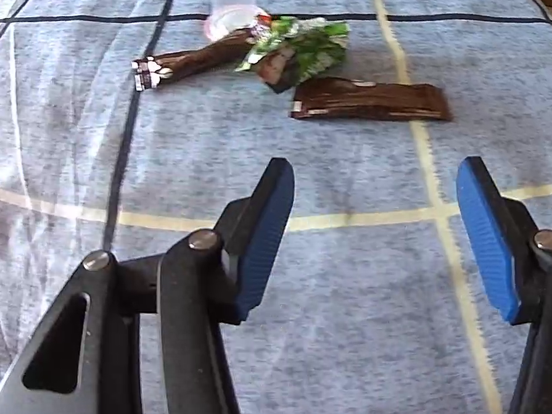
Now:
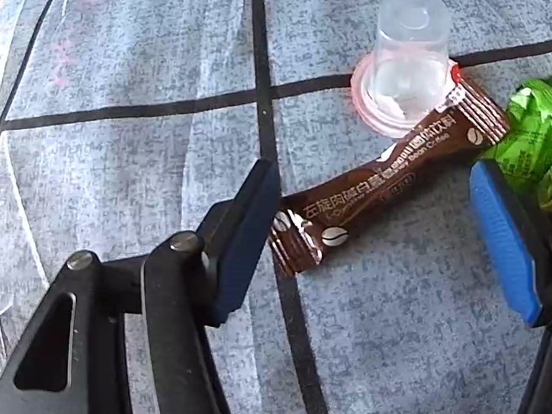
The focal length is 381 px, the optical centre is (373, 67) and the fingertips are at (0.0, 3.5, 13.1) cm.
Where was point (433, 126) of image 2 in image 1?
[233, 35]
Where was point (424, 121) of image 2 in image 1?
[230, 33]
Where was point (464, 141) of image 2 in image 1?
[245, 44]
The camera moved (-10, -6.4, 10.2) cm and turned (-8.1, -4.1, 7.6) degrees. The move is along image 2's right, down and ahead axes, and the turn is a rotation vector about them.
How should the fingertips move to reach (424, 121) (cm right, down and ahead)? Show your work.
In image 1: (230, 33)
Lens distortion: too large to triangulate
Depth by eye ≈ 13.8 cm
Right of the camera = (x - centre x) × depth / focal length = (424 - 373) × 13.8 / 381 = 1.8 cm
Down from the camera = (y - centre y) × depth / focal length = (121 - 67) × 13.8 / 381 = 2.0 cm
Offset = (right, down, depth) - fingertips = (1.8, 2.0, 13.8) - (0.0, 3.5, 13.1) = (1.8, -1.5, 0.7) cm
Is that point where the fingertips would close? maybe
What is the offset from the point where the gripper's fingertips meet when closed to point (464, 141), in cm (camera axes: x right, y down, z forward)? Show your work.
In image 1: (245, 44)
Lens distortion: small
Without the rotation = (245, 44) rotated by (8.1, 4.1, -7.6) degrees = (267, 6)
Disparity in x = 267 - 464 = -197 px
Pixels from centre = 267 - 373 = -106 px
Depth = (focal length × move right - pixels from centre × move ahead) / disparity = (381 × (-10) - (-106) × 10.2) / (-197) = (-3810 - (-1081.2)) / (-197) = -2728.8 / (-197) = 13.9 cm
Right of the camera ≈ 3.5 cm
Down from the camera ≈ 2.8 cm
Offset = (right, down, depth) - fingertips = (3.5, 2.8, 13.9) - (0.0, 3.5, 13.1) = (3.5, -0.7, 0.8) cm
Is that point where the fingertips would close? maybe
